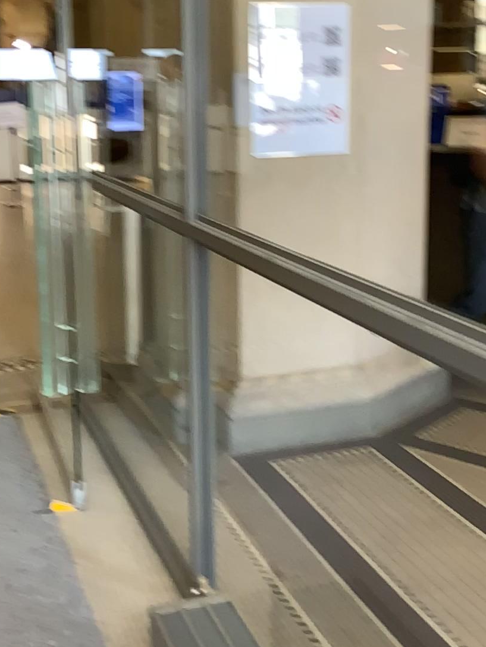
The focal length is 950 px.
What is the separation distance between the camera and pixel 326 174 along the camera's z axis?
3938mm

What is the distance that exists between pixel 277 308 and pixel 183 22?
1261mm

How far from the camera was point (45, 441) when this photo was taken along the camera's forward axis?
383 cm

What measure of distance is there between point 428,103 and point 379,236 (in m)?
0.73

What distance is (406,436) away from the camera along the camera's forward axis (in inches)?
164

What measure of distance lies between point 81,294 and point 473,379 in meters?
2.38

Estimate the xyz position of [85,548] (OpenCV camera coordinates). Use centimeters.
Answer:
(-51, 73, 315)

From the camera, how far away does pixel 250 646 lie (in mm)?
2111

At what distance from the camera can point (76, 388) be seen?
3523 millimetres

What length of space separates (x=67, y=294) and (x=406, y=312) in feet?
7.20

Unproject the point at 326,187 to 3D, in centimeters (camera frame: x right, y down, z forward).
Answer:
(35, -57, 396)

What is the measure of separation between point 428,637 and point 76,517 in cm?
137

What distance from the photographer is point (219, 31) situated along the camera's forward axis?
3.82m

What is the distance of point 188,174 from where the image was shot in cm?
257

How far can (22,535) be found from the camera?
3.24m

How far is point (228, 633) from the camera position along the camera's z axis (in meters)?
2.13

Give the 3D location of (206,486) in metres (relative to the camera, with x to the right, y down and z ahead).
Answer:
(-0.11, 0.46, 2.72)
